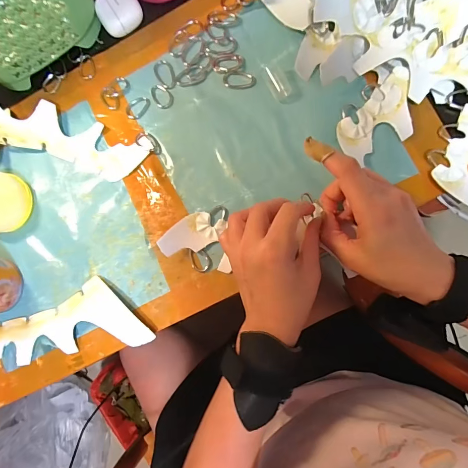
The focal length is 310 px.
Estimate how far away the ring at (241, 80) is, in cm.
32.9
